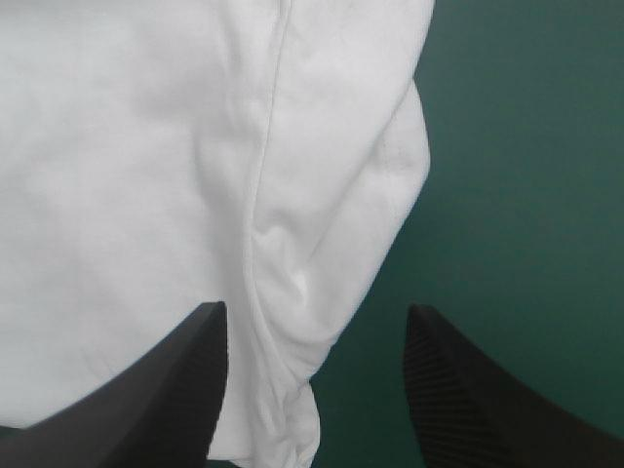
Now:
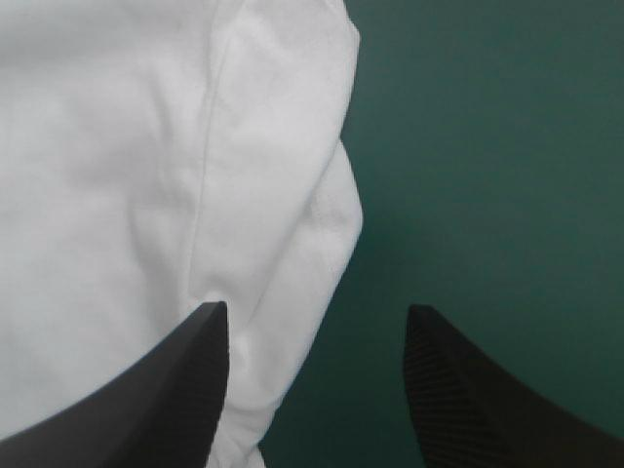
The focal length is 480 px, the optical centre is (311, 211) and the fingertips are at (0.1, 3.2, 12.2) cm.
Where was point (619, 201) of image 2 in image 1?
out of view
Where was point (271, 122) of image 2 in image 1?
[343, 55]
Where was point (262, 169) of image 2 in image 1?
[332, 104]
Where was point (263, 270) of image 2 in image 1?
[327, 209]
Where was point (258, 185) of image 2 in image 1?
[327, 121]
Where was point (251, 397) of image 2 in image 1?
[308, 331]
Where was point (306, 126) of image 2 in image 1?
[380, 61]
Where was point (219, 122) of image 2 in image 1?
[290, 52]
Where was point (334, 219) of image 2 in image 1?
[401, 162]
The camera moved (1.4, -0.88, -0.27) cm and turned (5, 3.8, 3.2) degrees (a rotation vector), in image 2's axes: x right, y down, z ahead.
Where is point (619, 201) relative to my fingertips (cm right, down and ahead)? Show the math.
Same point in image 1: out of view, so can't triangulate
Estimated depth ≈ 21.9 cm
Right of the camera ≈ 13.9 cm
Down from the camera ≈ -0.5 cm
Offset = (right, down, depth) − fingertips = (13.9, -0.5, 21.9) − (0.1, 3.2, 12.2) = (13.8, -3.7, 9.7) cm
Would closing now pinch that exact spot? no
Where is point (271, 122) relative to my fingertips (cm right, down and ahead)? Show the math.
Same point in image 1: (343, 55)
Lens distortion: small
Without the rotation = (343, 55) rotated by (-5, -3.8, -3.2) degrees = (303, 100)
Disparity in x = 303 − 271 = 32 px
Pixels from centre = 303 − 311 = -8 px
Depth = (focal length × move right − pixels from centre × move ahead) ÷ disparity = (480 × 1.4 − (-8) × (-0.27)) ÷ 32 = (672 − 2.16) ÷ 32 = 669.84 ÷ 32 = 20.9 cm
Right of the camera = (x − centre x) × depth ÷ focal length = (271 − 311) × 20.9 ÷ 480 = -1.7 cm
Down from the camera = (y − centre y) × depth ÷ focal length = (122 − 211) × 20.9 ÷ 480 = -3.9 cm
Offset = (right, down, depth) − fingertips = (-1.7, -3.9, 20.9) − (0.1, 3.2, 12.2) = (-1.8, -7.1, 8.7) cm
Would closing now pinch that exact spot? no
